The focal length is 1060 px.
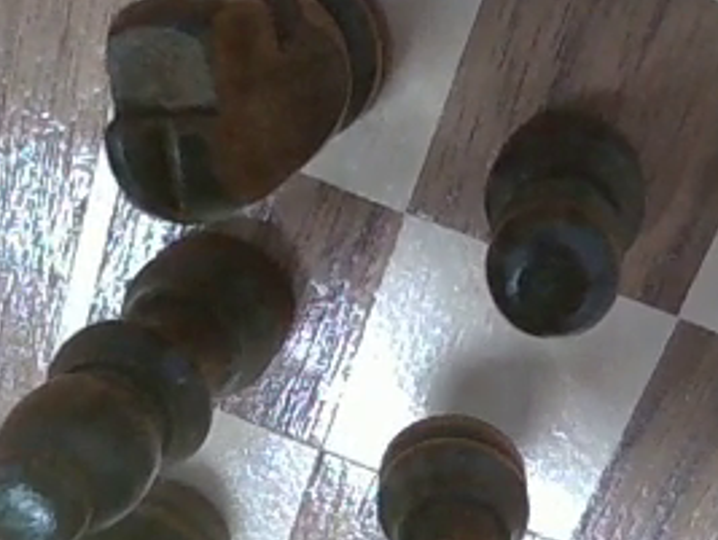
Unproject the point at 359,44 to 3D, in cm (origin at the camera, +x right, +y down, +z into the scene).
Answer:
(0.0, -2.0, 9.5)

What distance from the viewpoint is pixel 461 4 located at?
0.099 m

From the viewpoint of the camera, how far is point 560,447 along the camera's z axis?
0.114m

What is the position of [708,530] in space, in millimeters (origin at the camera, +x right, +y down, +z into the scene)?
(38, 29, 113)

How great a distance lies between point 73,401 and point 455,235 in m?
0.042

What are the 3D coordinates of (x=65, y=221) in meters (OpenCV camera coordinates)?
(-0.032, -0.005, 0.118)

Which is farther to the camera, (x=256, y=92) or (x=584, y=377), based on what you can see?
(x=584, y=377)

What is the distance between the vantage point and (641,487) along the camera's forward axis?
113 mm

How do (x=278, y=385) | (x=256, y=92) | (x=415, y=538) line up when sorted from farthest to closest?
(x=278, y=385), (x=415, y=538), (x=256, y=92)

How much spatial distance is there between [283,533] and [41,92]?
5.7 centimetres

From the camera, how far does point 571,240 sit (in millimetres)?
79

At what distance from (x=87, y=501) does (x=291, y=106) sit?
0.033 metres

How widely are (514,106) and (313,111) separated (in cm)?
2.6

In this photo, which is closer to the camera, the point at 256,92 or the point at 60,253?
the point at 256,92

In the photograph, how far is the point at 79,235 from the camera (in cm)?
11.8

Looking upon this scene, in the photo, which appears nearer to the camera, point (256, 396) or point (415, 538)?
point (415, 538)

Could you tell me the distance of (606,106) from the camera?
9.9cm

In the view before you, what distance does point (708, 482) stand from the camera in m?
0.111

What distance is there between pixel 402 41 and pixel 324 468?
5.0 cm

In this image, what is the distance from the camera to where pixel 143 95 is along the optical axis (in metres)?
0.072

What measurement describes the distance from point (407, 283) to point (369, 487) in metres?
0.026

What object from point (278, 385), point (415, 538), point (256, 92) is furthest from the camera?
point (278, 385)

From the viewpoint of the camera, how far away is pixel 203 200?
0.241 ft
